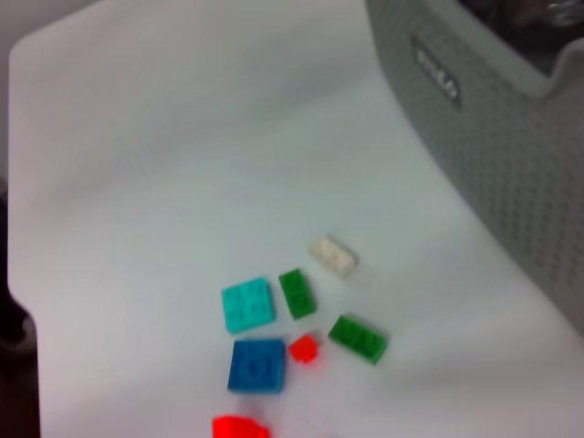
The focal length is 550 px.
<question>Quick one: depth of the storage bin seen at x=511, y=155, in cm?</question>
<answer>Around 26.1cm.</answer>
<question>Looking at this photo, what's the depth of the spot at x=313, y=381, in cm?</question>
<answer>Around 33.0cm.</answer>
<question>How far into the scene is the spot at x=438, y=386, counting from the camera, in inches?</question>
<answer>Around 12.2in.</answer>
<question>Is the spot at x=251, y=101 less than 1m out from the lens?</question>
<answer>Yes.</answer>
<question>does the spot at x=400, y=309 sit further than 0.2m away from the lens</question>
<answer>Yes.</answer>
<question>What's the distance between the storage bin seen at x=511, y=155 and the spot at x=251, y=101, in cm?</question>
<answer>Around 28.2cm.</answer>
